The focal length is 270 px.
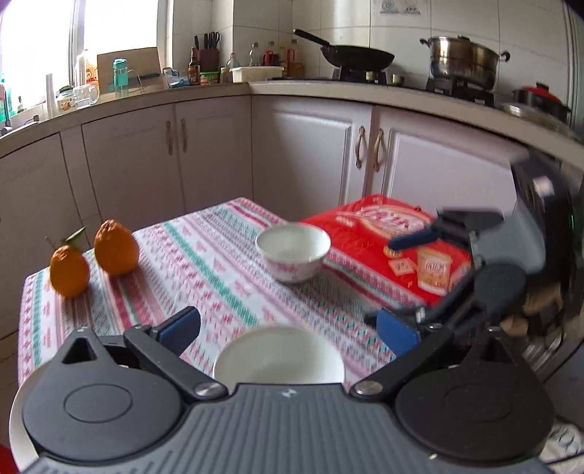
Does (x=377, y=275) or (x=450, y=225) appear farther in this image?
(x=377, y=275)

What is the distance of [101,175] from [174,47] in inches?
36.49

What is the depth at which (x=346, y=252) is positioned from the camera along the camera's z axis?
0.503 metres

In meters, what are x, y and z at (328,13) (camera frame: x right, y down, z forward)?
(0.224, -1.325, 1.121)

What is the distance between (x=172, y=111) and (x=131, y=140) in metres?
0.205

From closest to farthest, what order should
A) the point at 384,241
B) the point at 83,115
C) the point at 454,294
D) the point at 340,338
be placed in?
the point at 454,294 → the point at 340,338 → the point at 384,241 → the point at 83,115

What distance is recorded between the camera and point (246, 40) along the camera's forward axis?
3.834 ft

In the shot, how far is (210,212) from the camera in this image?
1.995 ft

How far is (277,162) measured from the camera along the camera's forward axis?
3.875 ft

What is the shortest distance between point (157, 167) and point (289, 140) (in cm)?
55.8

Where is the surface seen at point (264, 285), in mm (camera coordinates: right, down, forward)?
(-38, 61, 405)

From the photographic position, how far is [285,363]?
25.6 centimetres

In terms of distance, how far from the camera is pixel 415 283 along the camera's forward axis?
0.434 m

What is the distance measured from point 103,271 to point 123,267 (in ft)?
0.222

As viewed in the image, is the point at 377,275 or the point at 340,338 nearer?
the point at 340,338

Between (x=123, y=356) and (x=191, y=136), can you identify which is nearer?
(x=123, y=356)

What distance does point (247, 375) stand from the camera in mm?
236

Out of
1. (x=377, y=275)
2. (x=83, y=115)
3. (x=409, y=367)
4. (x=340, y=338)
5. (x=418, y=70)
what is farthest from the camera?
(x=418, y=70)

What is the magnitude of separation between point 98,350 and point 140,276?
0.387 metres

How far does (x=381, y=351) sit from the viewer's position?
303 mm

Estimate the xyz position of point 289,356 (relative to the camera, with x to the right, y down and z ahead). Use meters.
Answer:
(0.001, 0.111, 0.256)

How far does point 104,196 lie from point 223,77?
88.0cm

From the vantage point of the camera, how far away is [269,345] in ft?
0.828
